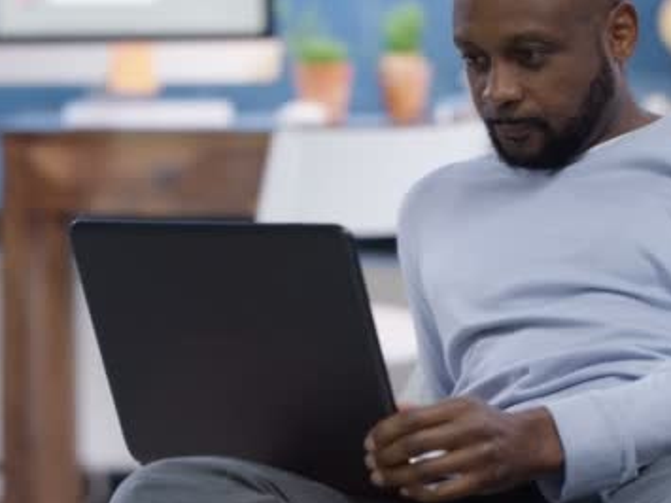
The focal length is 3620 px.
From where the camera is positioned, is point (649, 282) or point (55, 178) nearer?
point (649, 282)

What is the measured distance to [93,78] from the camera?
23.1 ft

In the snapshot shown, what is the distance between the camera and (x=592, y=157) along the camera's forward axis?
2.91m

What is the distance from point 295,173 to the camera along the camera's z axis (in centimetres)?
545

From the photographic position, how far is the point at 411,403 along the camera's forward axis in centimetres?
324

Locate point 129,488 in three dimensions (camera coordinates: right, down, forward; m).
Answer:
(-0.14, 0.16, 2.51)

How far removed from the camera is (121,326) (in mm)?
2650

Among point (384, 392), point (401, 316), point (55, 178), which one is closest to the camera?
point (384, 392)

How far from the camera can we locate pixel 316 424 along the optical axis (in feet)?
8.36

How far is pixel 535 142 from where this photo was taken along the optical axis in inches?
113

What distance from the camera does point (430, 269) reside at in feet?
9.77

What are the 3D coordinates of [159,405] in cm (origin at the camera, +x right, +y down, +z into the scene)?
(-13, 11, 267)

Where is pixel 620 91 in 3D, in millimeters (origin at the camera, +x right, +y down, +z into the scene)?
(233, -130, 2955)

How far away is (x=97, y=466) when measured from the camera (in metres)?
7.12

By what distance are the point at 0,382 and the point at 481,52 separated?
13.2 ft

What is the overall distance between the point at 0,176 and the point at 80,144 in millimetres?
166

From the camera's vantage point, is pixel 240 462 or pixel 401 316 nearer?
pixel 240 462

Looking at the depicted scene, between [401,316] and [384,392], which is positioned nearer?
[384,392]

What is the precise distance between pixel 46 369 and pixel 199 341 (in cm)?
439

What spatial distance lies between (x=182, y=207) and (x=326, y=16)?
3.13 ft

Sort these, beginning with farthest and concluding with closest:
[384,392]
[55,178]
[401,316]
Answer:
[55,178] > [401,316] > [384,392]

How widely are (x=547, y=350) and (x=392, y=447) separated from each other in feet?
1.27

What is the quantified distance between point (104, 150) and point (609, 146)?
12.4 ft
